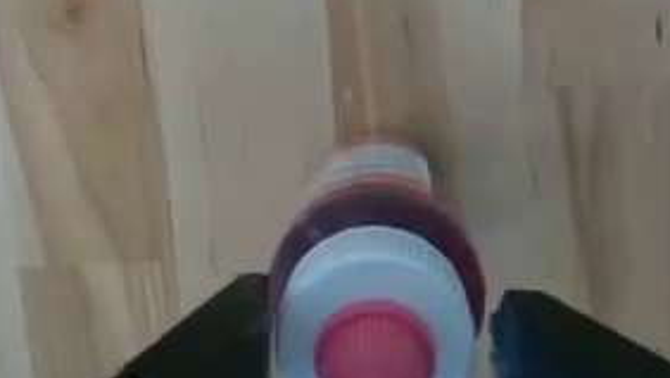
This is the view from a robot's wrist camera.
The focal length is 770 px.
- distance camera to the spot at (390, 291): 101 millimeters
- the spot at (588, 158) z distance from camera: 191 millimeters
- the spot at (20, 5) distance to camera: 190 millimeters
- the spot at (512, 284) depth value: 198 millimeters
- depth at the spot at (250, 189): 197 millimeters
